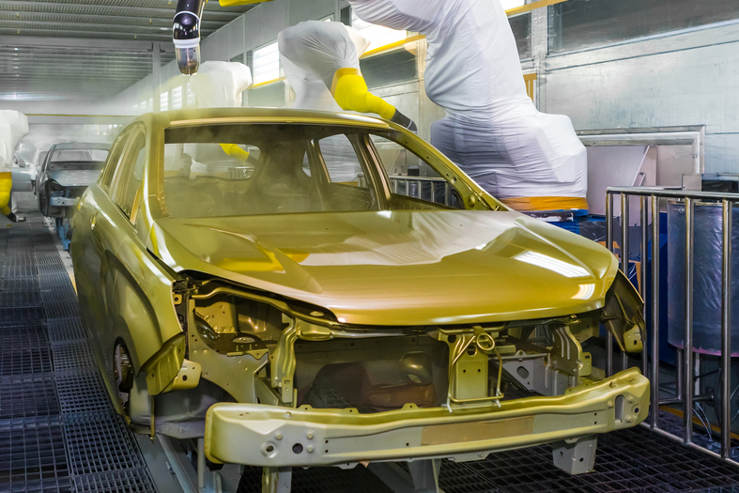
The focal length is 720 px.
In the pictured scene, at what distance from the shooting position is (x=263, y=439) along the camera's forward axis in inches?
76.0

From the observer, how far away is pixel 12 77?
18.3 meters

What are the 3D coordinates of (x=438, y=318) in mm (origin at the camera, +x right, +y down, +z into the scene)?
(193, 205, 2042)

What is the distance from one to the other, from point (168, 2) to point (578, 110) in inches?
403

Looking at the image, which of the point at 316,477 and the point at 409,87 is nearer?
the point at 316,477

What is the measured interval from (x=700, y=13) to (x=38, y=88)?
57.5 feet

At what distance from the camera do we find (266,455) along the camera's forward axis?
194 centimetres

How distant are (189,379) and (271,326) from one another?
15.1 inches

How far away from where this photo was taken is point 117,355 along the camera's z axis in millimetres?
2552

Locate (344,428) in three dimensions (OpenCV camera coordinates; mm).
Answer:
(-71, 503, 1979)

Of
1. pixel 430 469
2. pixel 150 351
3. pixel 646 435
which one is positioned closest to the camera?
pixel 150 351

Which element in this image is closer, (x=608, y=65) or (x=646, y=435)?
(x=646, y=435)

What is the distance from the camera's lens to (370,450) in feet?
6.59

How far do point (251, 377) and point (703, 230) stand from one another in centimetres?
256

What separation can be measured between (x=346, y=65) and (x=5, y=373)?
3.49m

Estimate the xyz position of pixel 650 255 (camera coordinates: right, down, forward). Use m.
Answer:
(1.78, 0.06, 4.63)

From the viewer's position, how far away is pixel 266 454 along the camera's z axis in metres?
1.94

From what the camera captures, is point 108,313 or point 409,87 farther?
point 409,87

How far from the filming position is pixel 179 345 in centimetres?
207

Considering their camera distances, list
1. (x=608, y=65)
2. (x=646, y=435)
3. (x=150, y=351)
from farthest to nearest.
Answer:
(x=608, y=65), (x=646, y=435), (x=150, y=351)

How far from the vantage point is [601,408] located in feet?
7.37

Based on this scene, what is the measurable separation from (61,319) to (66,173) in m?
5.47

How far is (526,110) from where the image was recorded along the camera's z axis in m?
4.45
